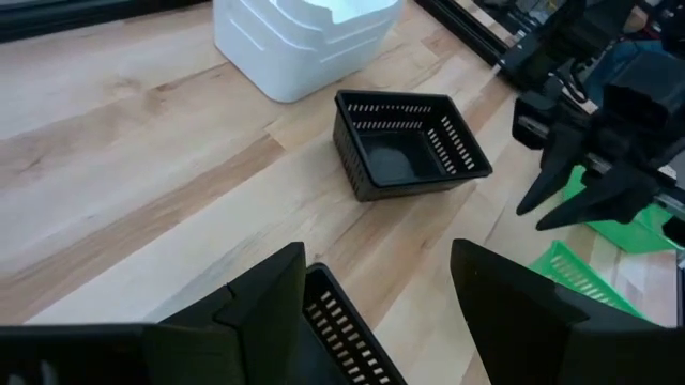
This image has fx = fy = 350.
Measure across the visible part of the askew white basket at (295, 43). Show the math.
Real size ≈ 19.6 cm
Edges: (222, 51), (376, 51)
Apparent size = 376 - 222 = 154 px
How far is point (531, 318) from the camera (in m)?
0.07
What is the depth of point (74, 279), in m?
0.23
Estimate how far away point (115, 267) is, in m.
0.25
